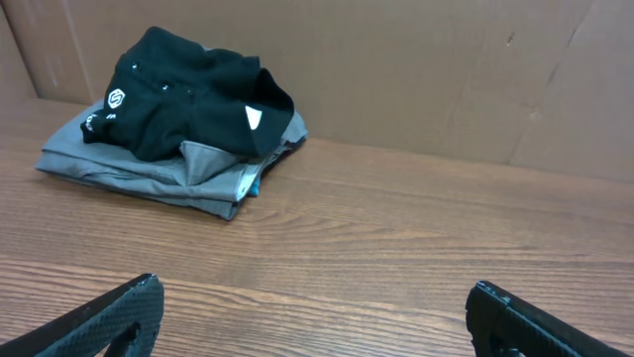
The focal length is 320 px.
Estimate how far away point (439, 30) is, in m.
0.512
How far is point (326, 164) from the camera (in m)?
0.535
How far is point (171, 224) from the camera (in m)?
0.359
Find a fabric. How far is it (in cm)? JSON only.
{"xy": [194, 94], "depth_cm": 42.3}
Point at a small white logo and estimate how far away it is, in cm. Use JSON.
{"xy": [115, 97], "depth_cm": 38.4}
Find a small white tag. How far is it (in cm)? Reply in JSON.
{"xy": [254, 114], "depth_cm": 43.3}
